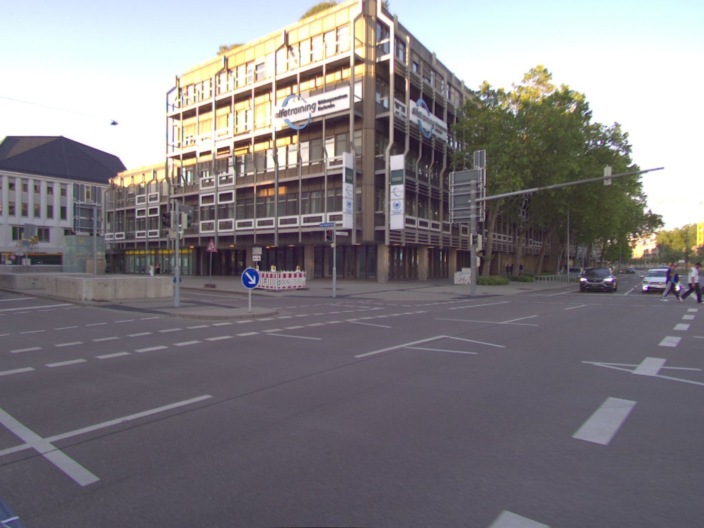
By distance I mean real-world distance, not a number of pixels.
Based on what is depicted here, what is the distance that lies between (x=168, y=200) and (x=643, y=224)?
80.8 metres

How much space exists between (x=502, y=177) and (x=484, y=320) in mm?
21165

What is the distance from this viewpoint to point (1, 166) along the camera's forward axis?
54757 mm

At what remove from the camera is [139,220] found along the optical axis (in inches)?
2091

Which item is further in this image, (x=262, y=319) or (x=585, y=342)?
(x=262, y=319)

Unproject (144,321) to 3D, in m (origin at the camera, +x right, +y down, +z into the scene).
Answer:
(-5.36, 1.44, 11.02)

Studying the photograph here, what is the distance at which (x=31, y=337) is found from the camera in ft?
28.7

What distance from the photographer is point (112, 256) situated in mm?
56369

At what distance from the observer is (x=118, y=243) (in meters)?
54.6

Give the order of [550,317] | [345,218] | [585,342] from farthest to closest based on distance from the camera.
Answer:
1. [345,218]
2. [550,317]
3. [585,342]

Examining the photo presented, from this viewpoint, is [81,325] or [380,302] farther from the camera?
[380,302]

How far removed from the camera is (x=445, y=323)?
37.1 ft

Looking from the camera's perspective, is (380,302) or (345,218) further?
(345,218)

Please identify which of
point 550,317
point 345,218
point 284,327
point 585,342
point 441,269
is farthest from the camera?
point 441,269

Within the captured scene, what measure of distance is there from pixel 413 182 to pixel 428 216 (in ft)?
11.5

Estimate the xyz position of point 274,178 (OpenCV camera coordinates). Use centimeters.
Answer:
(-663, -702, 3696)

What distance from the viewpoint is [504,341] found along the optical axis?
8.59 metres

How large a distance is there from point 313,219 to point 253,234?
5.86 metres

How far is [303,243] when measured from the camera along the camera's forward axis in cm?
3740

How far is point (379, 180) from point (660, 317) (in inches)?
858

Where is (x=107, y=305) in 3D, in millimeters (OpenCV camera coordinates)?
(-8527, 1401, 14766)

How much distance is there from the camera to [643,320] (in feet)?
40.9

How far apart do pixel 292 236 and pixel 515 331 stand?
27384mm
